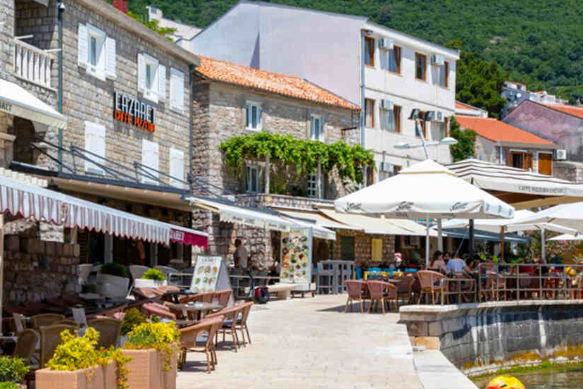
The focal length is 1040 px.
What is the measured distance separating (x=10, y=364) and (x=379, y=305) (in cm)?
1681

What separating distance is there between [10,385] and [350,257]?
110 ft

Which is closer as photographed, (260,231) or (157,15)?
(260,231)

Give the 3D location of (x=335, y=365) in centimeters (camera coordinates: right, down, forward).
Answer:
(56, 218, 1340)

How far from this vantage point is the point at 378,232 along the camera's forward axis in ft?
115

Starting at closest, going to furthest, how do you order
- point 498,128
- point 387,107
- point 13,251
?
point 13,251 < point 387,107 < point 498,128

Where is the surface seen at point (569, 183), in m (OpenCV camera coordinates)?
(6.00, -0.24, 22.45)

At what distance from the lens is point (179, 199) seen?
24.1 metres

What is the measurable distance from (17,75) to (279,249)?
1617 cm

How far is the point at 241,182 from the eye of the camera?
36.3 metres

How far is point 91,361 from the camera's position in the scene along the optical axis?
27.6 ft

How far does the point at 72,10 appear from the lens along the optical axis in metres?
25.0

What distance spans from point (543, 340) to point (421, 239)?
21.5m

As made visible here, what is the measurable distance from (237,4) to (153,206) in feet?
57.6

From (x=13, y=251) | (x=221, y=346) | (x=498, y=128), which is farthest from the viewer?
(x=498, y=128)

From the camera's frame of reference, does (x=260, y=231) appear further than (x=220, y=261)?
Yes

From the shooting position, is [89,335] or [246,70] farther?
[246,70]

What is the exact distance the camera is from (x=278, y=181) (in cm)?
3692

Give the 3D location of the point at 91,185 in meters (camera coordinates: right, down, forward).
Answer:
(-4.12, -0.18, 21.38)

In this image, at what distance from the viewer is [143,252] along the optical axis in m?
28.3

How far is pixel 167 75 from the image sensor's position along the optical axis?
31525 millimetres

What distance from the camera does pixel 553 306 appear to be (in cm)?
2362

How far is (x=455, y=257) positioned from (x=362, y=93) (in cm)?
2024
